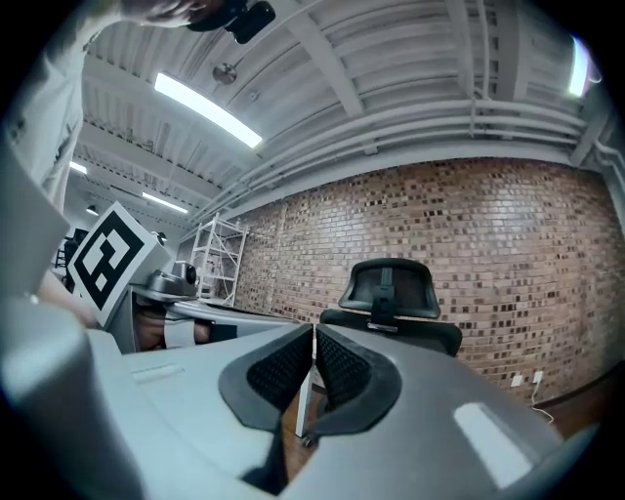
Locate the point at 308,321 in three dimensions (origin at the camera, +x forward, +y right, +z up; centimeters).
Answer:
(142.4, -6.5, -72.7)

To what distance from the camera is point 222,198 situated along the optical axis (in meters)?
2.757

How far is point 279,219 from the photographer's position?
209.1 cm

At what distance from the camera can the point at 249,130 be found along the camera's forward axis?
1103mm

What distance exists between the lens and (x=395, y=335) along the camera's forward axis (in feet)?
1.215

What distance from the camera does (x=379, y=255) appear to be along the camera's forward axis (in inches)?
48.27

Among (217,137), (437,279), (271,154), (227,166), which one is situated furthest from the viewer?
(227,166)

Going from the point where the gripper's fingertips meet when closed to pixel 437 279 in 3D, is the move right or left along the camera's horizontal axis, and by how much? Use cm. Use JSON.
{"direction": "right", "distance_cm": 93.5}

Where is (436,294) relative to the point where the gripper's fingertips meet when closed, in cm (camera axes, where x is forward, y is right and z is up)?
(79.5, 91.7, -27.5)

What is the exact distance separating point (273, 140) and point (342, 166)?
3.388 feet

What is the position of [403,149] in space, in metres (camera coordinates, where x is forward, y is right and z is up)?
(1.293, 0.980, 1.107)

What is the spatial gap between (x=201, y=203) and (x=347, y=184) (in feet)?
14.062

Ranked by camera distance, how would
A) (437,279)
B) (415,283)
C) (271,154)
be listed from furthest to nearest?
(271,154)
(437,279)
(415,283)

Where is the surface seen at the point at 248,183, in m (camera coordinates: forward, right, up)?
(2.239, -1.106, 1.135)

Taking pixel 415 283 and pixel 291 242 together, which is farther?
pixel 291 242

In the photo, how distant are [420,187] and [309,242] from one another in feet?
4.185

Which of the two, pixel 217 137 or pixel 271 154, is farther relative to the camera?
pixel 271 154

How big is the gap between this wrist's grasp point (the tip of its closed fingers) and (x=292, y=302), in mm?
1596

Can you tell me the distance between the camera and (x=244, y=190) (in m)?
2.391

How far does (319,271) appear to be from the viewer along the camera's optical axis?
4.946 ft

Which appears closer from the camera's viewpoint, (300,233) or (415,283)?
(415,283)

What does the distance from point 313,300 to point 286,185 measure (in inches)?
69.82

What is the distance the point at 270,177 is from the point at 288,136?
2.098ft

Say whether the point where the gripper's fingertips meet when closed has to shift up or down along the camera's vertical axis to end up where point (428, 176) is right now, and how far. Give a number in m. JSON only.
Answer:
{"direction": "up", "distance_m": 0.763}

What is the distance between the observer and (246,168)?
2.022 metres

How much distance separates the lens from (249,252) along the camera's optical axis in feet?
7.586

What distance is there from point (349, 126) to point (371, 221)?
94.1cm
